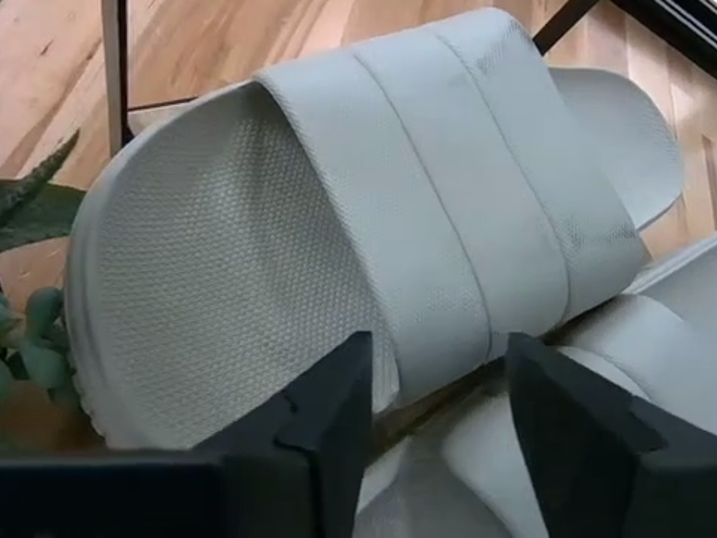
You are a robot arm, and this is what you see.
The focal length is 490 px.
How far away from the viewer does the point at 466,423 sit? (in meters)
0.120

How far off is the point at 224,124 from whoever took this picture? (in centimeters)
13.1

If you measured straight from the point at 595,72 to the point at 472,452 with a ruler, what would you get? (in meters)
0.186

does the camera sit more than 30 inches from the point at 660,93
Nope.

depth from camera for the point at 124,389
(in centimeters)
11.0

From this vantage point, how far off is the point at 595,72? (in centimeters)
21.3

